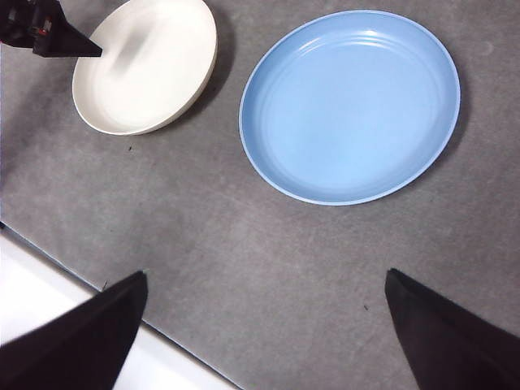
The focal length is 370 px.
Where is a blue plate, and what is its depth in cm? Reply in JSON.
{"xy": [350, 105], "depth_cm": 36.1}
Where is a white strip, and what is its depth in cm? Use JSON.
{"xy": [36, 296], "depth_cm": 40.9}
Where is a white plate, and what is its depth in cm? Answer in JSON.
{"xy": [146, 65], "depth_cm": 46.3}
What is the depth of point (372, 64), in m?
0.366
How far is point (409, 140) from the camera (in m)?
0.332
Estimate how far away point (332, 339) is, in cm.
30.5
